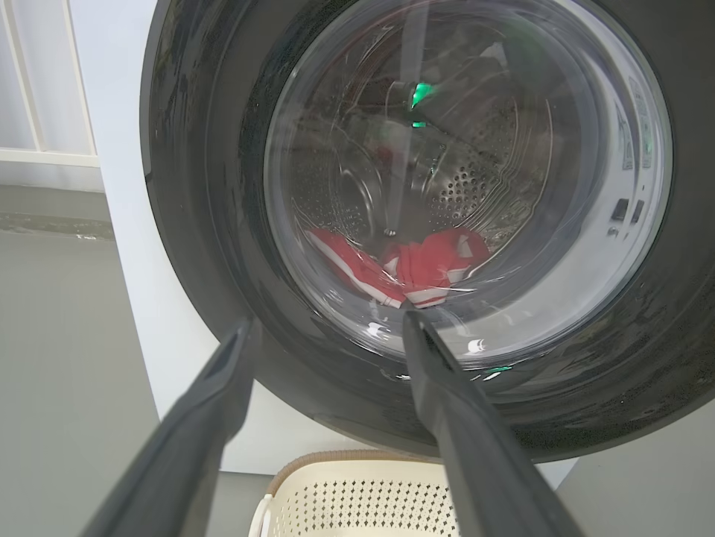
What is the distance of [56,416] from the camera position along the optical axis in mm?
519

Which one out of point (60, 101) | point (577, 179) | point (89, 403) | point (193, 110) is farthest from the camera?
point (60, 101)

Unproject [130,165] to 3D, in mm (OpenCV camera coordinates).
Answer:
(-169, -77, 261)

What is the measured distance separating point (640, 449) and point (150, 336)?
790 millimetres

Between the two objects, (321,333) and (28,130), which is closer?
(321,333)

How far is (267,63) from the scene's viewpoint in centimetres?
23.4

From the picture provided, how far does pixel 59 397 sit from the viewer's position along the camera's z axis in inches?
21.45

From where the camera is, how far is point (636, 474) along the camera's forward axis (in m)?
0.601

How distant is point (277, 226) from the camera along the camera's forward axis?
307mm

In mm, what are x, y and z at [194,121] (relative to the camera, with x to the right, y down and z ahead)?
(-109, -98, 236)

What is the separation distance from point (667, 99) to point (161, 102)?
0.334 m

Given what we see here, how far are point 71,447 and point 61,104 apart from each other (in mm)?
806

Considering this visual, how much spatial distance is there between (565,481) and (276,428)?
0.459 metres

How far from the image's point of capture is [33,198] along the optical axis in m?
0.947

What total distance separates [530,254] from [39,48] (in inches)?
43.28

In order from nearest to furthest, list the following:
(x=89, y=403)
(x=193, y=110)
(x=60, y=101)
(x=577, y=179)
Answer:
(x=193, y=110) → (x=577, y=179) → (x=89, y=403) → (x=60, y=101)

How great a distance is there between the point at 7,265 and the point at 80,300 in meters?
0.246

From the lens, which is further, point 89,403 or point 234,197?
point 89,403

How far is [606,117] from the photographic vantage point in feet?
0.939

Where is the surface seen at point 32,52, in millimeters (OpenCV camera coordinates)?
(-749, -498, 763)

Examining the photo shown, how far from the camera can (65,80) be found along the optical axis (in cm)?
80.2

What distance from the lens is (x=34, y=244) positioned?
0.862 m
